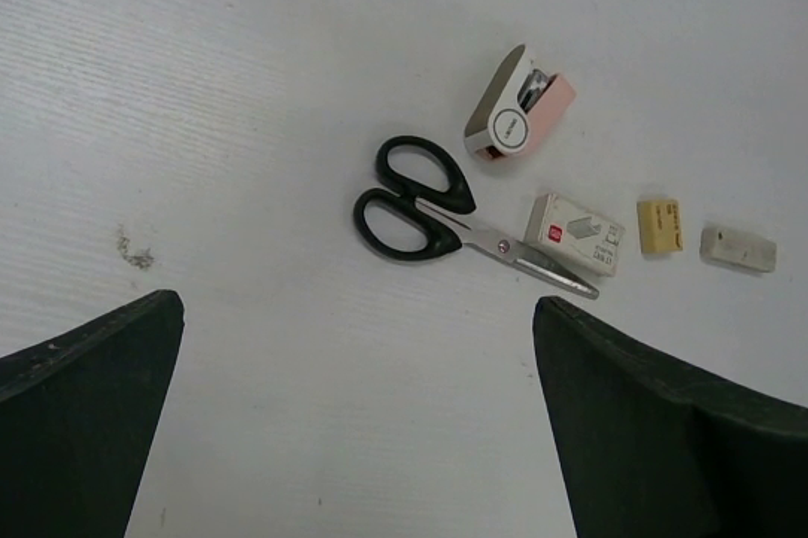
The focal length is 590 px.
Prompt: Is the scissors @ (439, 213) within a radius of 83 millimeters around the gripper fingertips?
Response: No

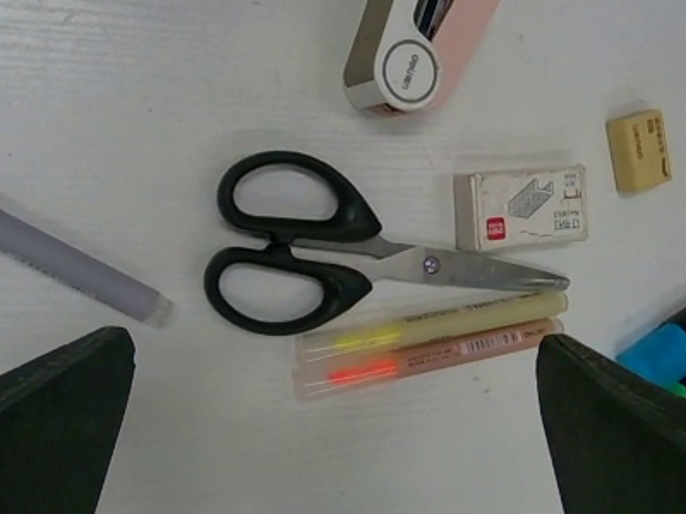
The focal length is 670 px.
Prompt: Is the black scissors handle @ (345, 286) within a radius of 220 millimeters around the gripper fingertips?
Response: Yes

